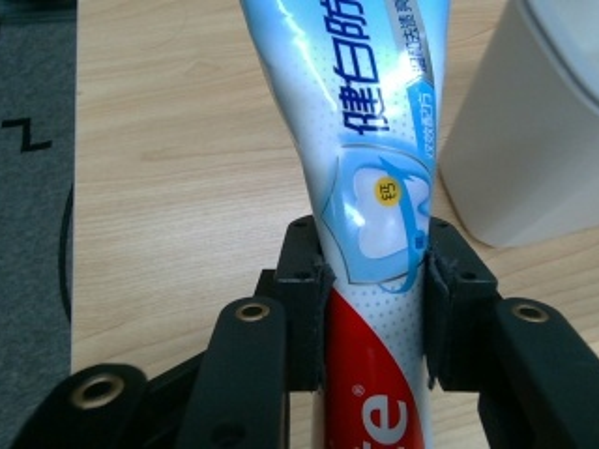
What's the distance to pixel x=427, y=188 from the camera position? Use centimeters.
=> 8.7 centimetres.
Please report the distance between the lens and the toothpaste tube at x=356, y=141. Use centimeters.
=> 8.4 centimetres.
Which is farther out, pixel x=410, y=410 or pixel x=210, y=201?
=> Pixel x=210, y=201.
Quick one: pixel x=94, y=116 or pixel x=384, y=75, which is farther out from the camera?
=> Pixel x=94, y=116.
